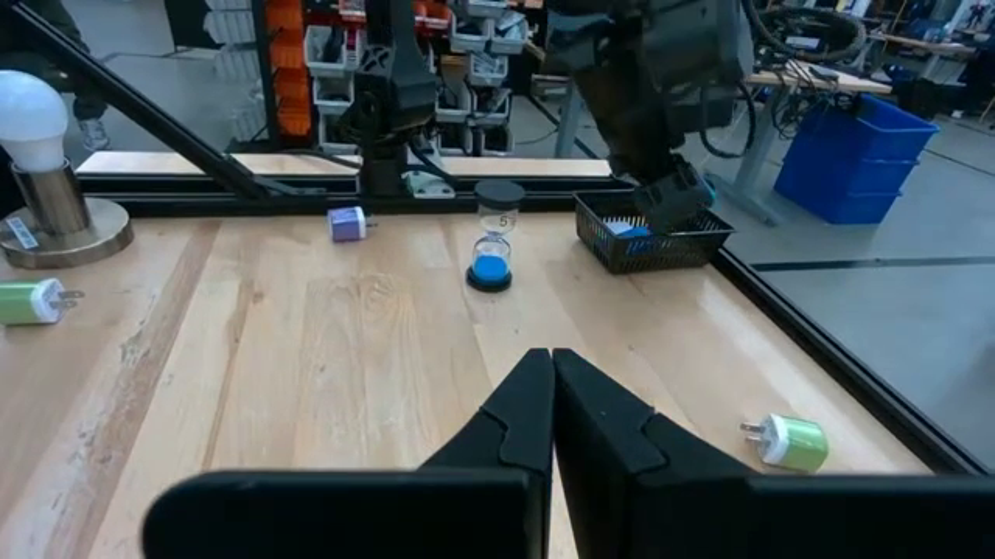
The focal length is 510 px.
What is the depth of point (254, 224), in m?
0.544
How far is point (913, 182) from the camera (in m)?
3.657
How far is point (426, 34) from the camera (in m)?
1.998
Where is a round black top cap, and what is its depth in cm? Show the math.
Pixel: (499, 193)
Edge pixels: (476, 195), (523, 195)
Size in pixels = 523 - 476 = 47 px
Real size ≈ 4.1 cm
Depth = focal length * real size / size in pixels = 510 * 4.1 / 47 = 44.5 cm
